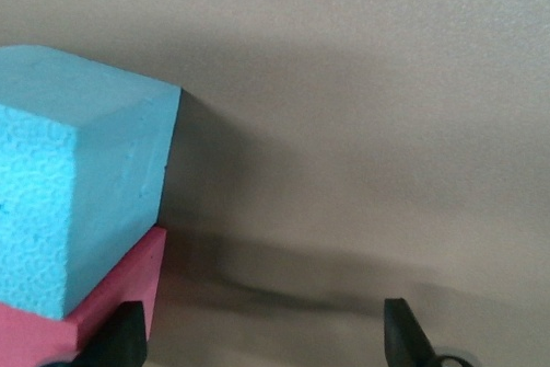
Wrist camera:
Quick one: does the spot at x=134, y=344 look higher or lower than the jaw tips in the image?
lower

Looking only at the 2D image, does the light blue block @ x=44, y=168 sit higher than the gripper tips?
yes

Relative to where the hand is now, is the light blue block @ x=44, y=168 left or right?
left

